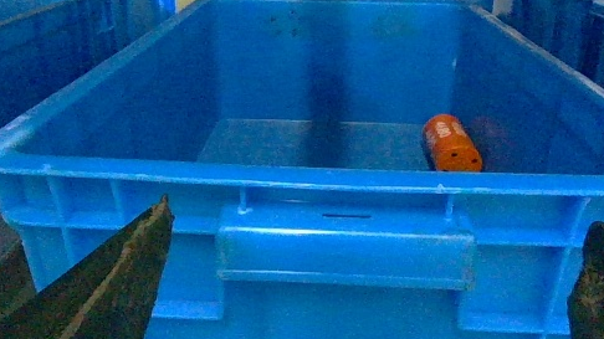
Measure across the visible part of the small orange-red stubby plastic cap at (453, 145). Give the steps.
True size ≈ 4.2 cm
Endpoints: (432, 156), (469, 138)
Size in the image = √((469 − 432)² + (156 − 138)²) = 41 px
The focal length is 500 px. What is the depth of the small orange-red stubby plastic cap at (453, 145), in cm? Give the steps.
Depth = focal length × true size / size in the image = 500 × 4.2 / 41 = 51.2 cm
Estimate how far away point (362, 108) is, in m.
0.629
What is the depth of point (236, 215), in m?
0.205
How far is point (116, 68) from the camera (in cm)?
33.0
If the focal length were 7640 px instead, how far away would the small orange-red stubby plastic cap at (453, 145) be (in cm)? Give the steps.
Depth = focal length × true size / size in the image = 7640 × 4.2 / 41 = 782.6 cm
